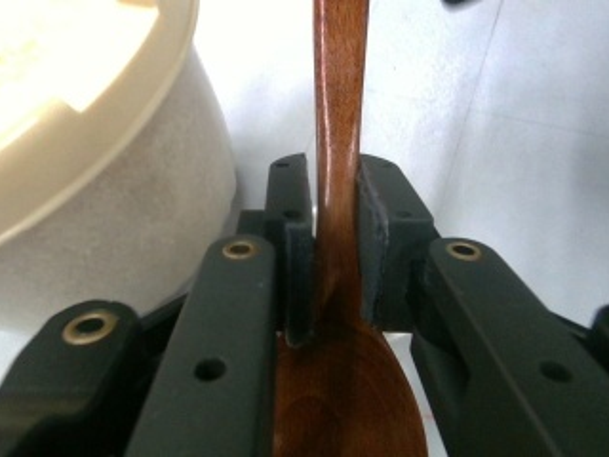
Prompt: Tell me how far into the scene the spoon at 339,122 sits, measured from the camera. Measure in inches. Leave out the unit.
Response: 3.9

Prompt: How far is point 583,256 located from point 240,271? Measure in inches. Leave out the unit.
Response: 8.4

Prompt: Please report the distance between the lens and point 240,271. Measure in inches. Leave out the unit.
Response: 3.0

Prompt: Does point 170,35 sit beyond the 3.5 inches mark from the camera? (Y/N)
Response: Y.

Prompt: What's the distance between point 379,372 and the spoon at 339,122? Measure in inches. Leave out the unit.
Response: 2.4

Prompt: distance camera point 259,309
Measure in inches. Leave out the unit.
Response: 2.6

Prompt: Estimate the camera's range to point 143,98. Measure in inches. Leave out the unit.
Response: 4.8

